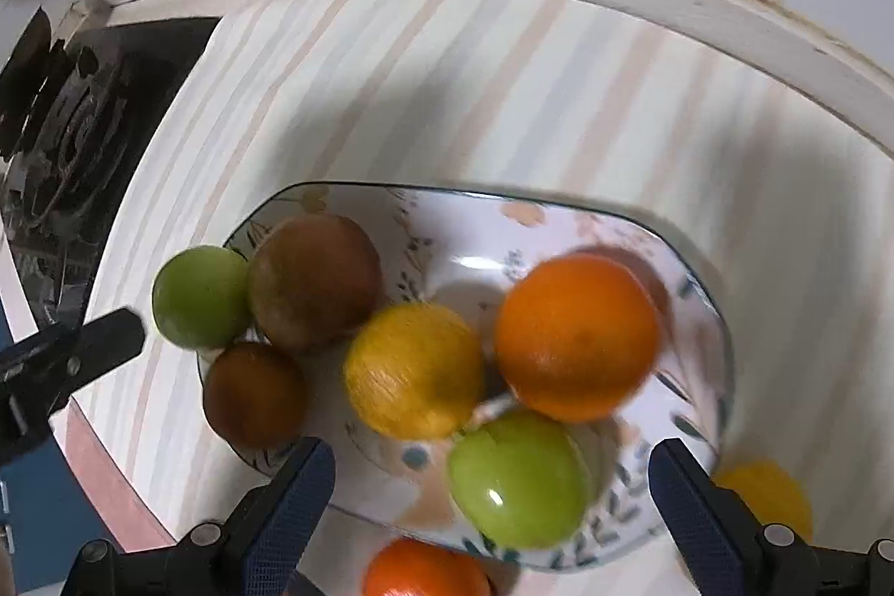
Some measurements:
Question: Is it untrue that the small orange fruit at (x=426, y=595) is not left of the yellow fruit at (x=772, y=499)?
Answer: yes

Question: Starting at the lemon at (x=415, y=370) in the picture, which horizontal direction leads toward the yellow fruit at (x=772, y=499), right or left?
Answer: right

